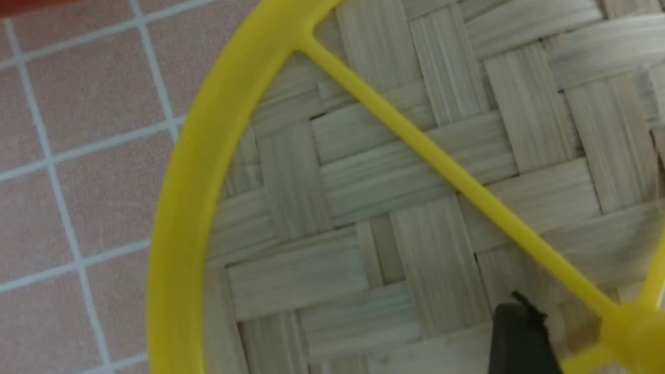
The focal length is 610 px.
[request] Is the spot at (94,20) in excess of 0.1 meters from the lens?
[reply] yes
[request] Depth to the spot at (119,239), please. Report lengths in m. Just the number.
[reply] 0.229
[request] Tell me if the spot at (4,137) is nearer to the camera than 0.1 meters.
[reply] no
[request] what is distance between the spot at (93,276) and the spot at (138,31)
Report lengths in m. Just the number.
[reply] 0.091
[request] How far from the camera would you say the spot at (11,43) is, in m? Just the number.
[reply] 0.231
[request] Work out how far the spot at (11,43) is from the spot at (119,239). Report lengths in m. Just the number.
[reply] 0.080
